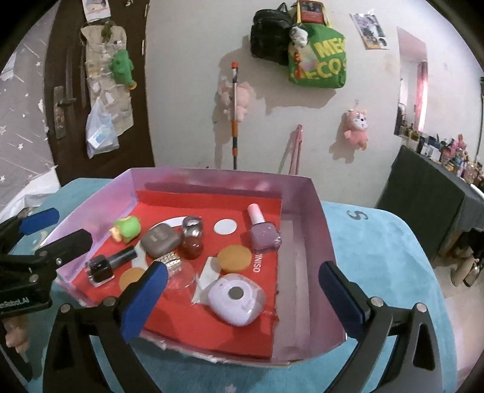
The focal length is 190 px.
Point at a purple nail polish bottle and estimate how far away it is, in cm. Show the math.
Pixel: (266, 238)
Edge pixels: (250, 228), (274, 225)
Size in pixels = sqrt((274 - 250)**2 + (228 - 225)**2) = 24 px
Real size ~ 3.0 cm
Distance = focal length * real size / size in pixels = 190 * 3.0 / 24 = 23.8 cm
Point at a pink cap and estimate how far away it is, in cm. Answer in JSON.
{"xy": [254, 210], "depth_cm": 25.5}
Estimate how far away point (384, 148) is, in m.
0.941
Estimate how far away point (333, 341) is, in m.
0.088
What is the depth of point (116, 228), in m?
0.212
